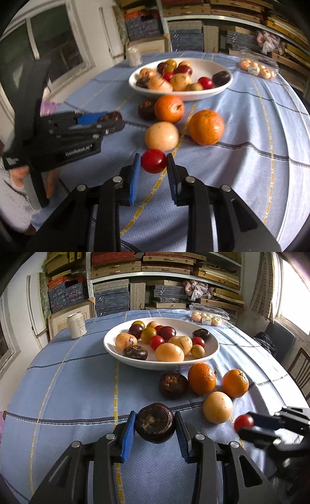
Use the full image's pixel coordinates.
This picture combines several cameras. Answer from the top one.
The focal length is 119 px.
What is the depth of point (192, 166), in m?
0.14
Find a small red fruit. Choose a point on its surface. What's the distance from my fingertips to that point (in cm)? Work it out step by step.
Where the fingertips would meet: at (154, 160), depth ≈ 12.9 cm
Small red fruit: at (153, 161), depth ≈ 11.0 cm
Forward = object depth - fingertip depth = 11.0 - 12.9 = -1.9 cm
Right of the fingertips ≈ -0.1 cm
Down from the fingertips ≈ -0.4 cm
Total distance = sqrt(forward^2 + right^2 + down^2) = sqrt((-1.9)^2 + (-0.1)^2 + (-0.4)^2) = 1.9 cm
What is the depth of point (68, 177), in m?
0.15
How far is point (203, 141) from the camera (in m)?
0.14
